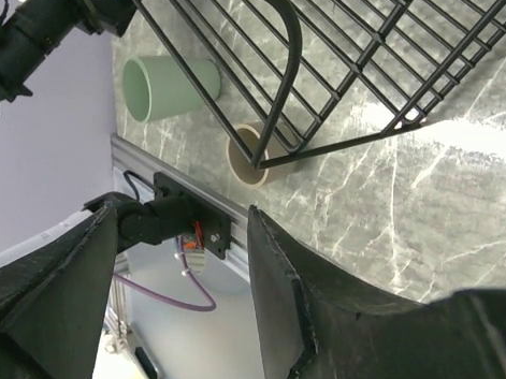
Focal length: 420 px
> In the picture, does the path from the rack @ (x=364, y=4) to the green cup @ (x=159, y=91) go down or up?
down
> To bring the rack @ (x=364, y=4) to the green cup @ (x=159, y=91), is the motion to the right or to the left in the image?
left
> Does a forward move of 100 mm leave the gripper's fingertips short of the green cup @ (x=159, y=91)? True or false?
true
